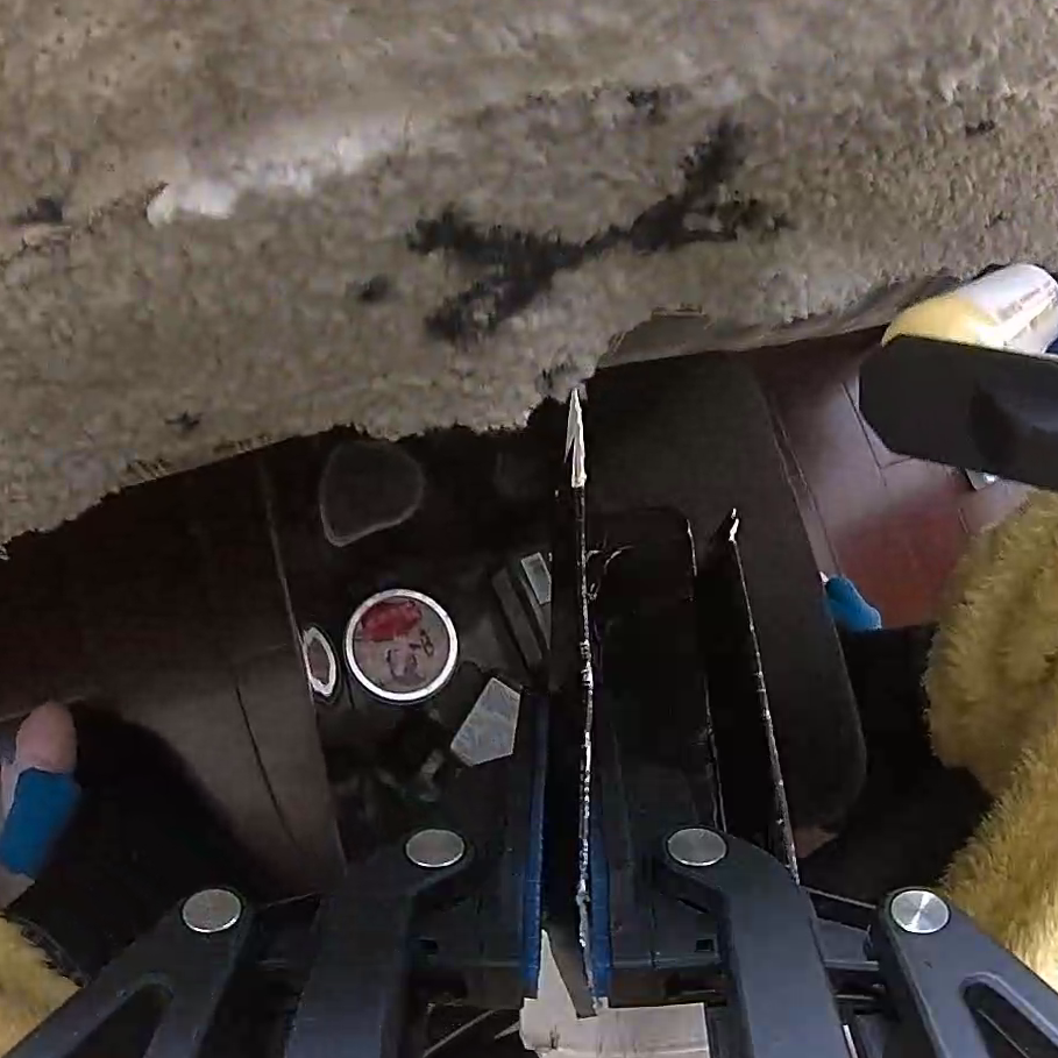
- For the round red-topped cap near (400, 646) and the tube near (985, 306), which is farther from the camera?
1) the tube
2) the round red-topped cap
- 2)
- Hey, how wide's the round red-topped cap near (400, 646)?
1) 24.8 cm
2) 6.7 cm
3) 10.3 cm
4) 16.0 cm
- 2)
